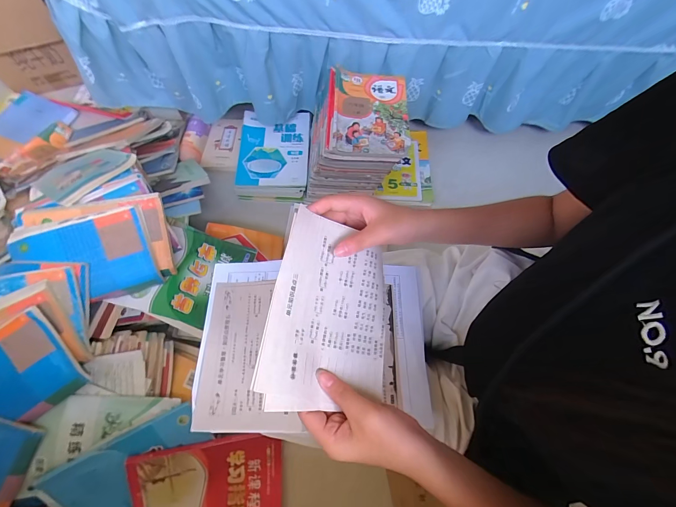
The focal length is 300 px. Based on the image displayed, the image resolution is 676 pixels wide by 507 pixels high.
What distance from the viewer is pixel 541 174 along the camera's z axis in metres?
1.160

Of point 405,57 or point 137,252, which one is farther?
point 405,57

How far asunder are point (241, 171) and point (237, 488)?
31.52 inches

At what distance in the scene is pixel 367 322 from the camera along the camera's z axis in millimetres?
318

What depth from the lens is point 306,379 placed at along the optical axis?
0.268 metres

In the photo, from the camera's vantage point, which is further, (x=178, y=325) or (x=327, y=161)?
(x=327, y=161)

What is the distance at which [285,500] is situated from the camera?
0.747 metres

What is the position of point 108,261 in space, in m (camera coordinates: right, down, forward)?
(-0.483, 0.016, 0.632)

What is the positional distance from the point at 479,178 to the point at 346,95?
67.5 centimetres

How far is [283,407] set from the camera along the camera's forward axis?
0.246 metres

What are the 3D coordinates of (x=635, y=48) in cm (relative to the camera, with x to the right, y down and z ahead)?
(79.9, -55.1, 80.9)

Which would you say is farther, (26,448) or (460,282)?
(26,448)

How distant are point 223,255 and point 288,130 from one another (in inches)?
19.27

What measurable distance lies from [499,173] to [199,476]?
4.294ft

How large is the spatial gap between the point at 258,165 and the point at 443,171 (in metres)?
0.670

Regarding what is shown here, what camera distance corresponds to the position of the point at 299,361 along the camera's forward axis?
268 millimetres

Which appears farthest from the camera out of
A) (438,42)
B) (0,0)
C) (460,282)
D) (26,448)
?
(0,0)

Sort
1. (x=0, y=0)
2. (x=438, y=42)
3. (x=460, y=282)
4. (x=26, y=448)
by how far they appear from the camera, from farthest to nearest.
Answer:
(x=0, y=0)
(x=438, y=42)
(x=26, y=448)
(x=460, y=282)

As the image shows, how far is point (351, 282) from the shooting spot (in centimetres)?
32.2

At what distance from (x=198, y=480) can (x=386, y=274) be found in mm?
599

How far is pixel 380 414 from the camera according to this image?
0.259m

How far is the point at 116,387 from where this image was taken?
62.1cm

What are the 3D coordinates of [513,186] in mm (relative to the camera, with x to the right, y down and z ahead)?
(694, -264, 1192)
